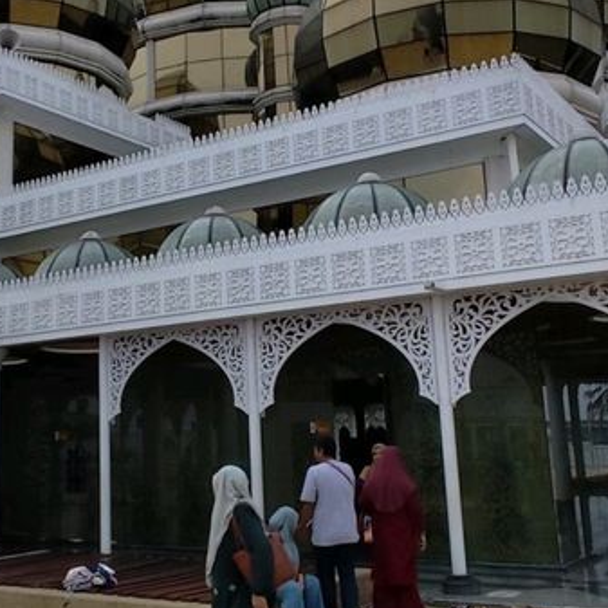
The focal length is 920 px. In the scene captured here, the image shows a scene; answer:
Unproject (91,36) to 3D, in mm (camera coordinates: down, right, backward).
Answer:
(-6841, -5434, -22827)

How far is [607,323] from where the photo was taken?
43.0 feet

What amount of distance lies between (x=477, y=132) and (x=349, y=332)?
383 cm

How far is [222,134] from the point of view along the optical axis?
16.4 meters

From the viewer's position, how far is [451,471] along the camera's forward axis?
10.7m

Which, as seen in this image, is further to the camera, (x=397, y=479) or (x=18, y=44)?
(x=18, y=44)

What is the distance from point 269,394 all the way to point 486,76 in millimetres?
6080

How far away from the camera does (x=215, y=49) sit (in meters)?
27.1

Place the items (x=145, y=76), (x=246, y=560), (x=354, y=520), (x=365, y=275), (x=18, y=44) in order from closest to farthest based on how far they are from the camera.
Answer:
(x=246, y=560) → (x=354, y=520) → (x=365, y=275) → (x=18, y=44) → (x=145, y=76)

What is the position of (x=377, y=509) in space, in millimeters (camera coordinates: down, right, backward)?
(1967, 692, -9089)

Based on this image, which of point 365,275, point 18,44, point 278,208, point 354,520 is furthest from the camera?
point 18,44

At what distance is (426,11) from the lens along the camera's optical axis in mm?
16005

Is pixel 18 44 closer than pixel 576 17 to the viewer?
No

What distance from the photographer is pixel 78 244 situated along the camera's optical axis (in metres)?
15.0

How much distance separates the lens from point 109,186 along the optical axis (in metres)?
17.2

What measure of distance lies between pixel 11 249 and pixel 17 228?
0.87 meters

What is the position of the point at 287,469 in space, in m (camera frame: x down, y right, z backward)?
(2.30, -0.24, -13.02)

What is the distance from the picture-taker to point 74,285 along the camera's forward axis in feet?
44.9

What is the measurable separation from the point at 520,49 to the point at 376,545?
34.4 feet

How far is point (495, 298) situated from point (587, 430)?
10.7ft

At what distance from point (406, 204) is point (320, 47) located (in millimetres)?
5934

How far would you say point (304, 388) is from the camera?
13.3 metres

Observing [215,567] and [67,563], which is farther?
[67,563]
